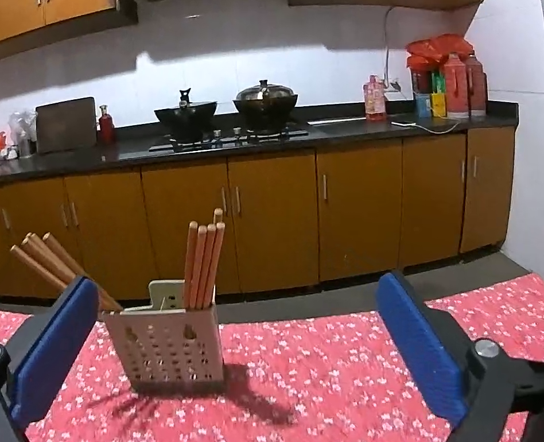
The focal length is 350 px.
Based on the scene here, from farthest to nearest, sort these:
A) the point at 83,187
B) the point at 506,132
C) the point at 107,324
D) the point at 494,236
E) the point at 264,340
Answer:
the point at 494,236 → the point at 506,132 → the point at 83,187 → the point at 264,340 → the point at 107,324

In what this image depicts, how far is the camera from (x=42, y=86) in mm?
1724

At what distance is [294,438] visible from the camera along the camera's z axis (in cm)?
34.4

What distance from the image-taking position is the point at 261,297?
1.73 m

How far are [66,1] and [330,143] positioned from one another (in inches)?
57.51

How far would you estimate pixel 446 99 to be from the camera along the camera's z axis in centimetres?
172.1

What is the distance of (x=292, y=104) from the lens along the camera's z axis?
162.4cm

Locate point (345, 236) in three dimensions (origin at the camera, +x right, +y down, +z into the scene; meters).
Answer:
(0.340, 0.074, 1.627)

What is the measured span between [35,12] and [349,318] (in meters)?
1.91

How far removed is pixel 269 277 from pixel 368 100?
1.12 m

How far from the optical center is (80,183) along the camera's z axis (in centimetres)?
140.1

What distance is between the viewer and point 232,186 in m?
1.49

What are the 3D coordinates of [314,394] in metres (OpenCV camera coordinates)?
(0.057, 0.220, 0.408)

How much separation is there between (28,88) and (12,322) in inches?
73.67

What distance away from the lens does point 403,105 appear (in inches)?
78.07

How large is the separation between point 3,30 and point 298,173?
5.675 ft

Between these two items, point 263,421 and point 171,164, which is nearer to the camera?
point 263,421

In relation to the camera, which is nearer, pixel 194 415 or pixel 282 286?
pixel 194 415

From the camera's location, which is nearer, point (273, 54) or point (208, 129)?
point (208, 129)

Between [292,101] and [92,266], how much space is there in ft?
4.10

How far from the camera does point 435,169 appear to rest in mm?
1559

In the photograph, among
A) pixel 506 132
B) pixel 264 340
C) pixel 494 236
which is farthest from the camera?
pixel 494 236

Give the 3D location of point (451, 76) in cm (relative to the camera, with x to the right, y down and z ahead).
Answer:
(98.5, -73.5, 161.6)
